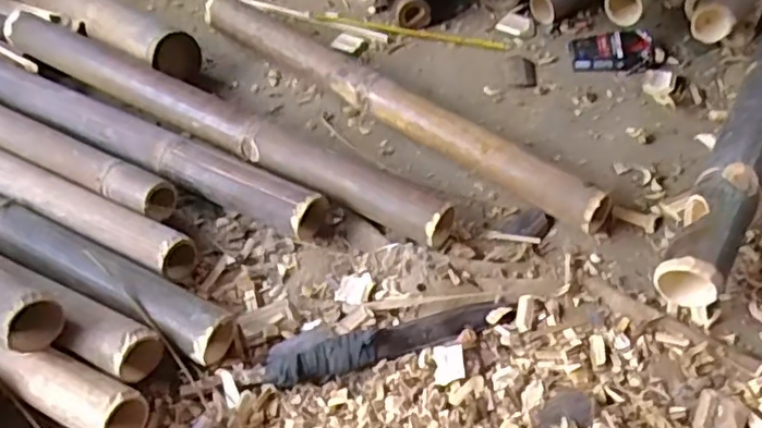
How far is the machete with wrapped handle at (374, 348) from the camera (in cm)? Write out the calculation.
Endpoints: (240, 380), (509, 305)
Physical size ≈ 27.5 cm
Size in pixels = sqrt((509 - 240)^2 + (380 - 305)^2) = 279 px
Focal length ≈ 670 px
Depth = focal length * physical size / size in pixels = 670 * 27.5 / 279 = 66.0 cm
